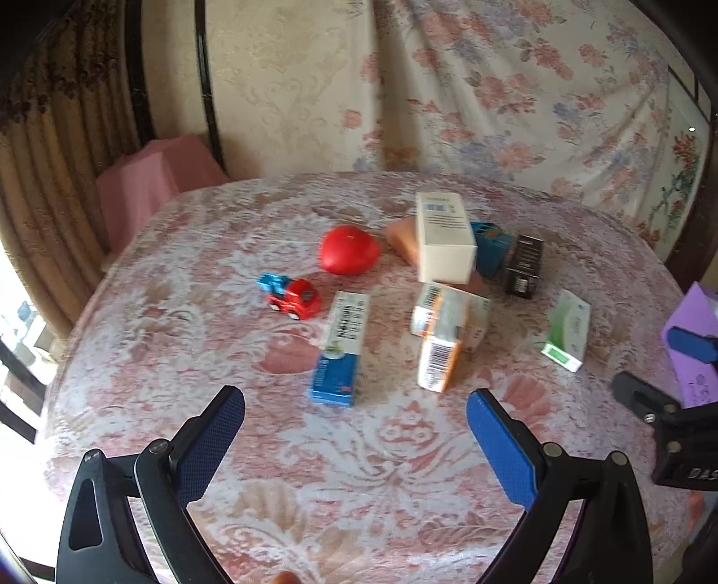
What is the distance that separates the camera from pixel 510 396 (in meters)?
0.212

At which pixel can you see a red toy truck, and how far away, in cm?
(294, 297), 26.4 cm

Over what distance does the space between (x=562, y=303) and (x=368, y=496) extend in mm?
285

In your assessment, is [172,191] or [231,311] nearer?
[231,311]

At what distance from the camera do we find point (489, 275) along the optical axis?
31.5cm

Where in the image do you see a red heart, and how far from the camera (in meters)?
[349,249], 0.293 meters

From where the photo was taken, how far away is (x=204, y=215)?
451 millimetres

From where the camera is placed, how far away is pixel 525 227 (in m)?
0.400

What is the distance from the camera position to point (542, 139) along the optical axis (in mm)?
576

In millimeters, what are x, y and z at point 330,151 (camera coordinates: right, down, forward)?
(-79, -508, 779)

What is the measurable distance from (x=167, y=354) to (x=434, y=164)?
79.9 cm

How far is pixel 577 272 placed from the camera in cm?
32.3

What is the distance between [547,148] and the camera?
0.593 meters

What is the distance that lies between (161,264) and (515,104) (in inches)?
36.67

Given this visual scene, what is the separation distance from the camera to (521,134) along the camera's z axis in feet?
1.915

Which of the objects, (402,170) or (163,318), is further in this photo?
(402,170)

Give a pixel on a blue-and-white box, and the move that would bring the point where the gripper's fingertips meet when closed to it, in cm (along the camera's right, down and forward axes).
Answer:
(341,348), offset (-1.1, -0.3, 10.0)

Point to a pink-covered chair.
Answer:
[148,198]

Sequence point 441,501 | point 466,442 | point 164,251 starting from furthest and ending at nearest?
1. point 164,251
2. point 466,442
3. point 441,501

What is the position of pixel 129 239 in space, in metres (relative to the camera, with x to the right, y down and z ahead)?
(-0.738, -0.235, 0.662)

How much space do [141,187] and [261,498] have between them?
0.858 m
